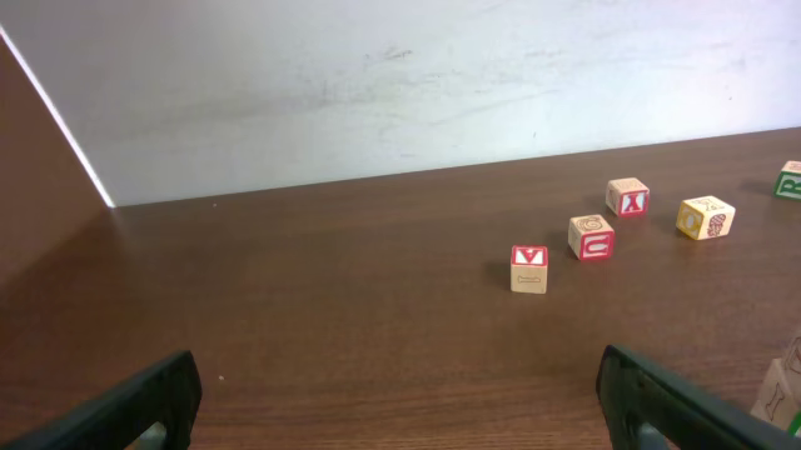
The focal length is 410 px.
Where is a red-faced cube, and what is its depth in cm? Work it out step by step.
Location: (627, 191)
Edge pixels: (627, 179), (627, 216)
Size in pixels = 216 - 179 = 37 px
Physical size ≈ 4.1 cm
Depth = focal length · physical size / size in pixels = 410 · 4.1 / 37 = 45.4 cm
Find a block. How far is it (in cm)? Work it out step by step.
Location: (705, 219)
Edge pixels: (705, 196), (705, 238)
Size in pixels = 238 - 196 = 42 px
Physical size ≈ 4.0 cm
Depth = focal length · physical size / size in pixels = 410 · 4.0 / 42 = 39.0 cm
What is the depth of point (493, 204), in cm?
51.0
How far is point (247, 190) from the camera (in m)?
0.672
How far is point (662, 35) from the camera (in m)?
0.526
